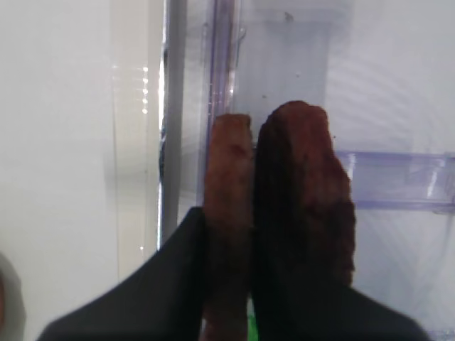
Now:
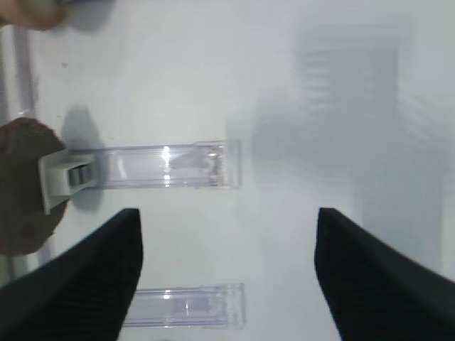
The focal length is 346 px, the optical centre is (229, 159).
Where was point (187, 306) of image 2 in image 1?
out of view
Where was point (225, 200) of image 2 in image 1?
out of view
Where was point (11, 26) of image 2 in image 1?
out of view
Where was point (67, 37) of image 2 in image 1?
out of view
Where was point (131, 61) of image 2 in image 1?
[395, 26]
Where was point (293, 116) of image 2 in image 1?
out of view
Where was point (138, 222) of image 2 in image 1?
on the gripper
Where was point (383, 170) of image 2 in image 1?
out of view
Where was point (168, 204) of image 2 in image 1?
[389, 231]
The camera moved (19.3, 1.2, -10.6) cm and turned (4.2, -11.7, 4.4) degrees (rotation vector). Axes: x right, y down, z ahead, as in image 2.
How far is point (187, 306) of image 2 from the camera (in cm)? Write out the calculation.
Same point in image 1: out of view, so can't triangulate
Depth by eye ≈ 30.7 cm
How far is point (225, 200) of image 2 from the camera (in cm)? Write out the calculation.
Same point in image 1: out of view, so can't triangulate
Depth by eye ≈ 28.7 cm
